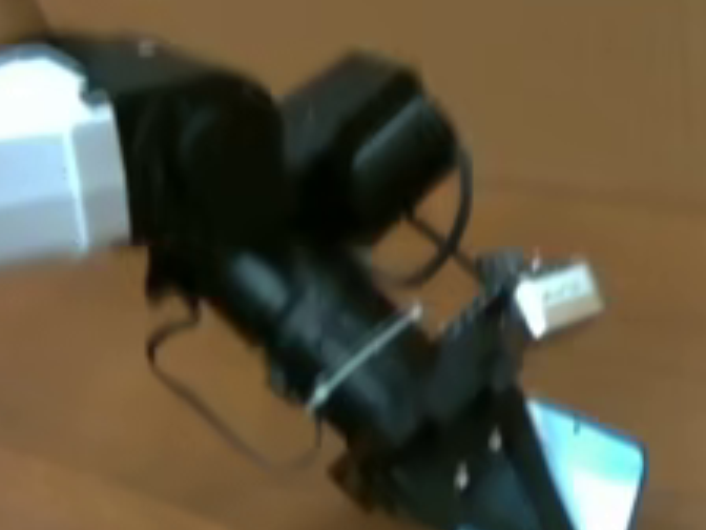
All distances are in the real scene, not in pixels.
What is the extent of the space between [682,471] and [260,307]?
31.1 centimetres

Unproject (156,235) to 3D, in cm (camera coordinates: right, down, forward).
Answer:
(-6.8, -1.0, 38.5)

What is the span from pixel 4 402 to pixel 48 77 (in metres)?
0.538

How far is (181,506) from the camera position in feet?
2.310

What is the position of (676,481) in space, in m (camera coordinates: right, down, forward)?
(0.195, 0.130, 0.590)

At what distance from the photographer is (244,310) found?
0.426m

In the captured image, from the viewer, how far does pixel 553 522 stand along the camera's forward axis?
41.0cm

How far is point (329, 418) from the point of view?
42.1 cm

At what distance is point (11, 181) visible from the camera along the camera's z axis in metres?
0.348

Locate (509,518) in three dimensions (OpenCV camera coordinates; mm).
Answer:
(65, 104, 411)

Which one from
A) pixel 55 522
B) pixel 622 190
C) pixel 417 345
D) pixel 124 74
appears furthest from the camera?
pixel 622 190

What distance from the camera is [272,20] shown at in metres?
0.941

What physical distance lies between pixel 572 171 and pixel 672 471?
321 mm

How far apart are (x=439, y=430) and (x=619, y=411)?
0.271m

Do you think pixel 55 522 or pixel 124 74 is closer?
pixel 124 74

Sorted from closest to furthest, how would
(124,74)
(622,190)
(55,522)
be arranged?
(124,74), (55,522), (622,190)

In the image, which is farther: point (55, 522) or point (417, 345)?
point (55, 522)

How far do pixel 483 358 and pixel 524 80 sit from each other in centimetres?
46.2

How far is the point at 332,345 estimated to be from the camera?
415mm

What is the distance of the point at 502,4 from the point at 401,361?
0.457m

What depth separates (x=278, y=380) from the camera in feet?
1.414

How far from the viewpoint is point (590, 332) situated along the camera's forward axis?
2.307 feet
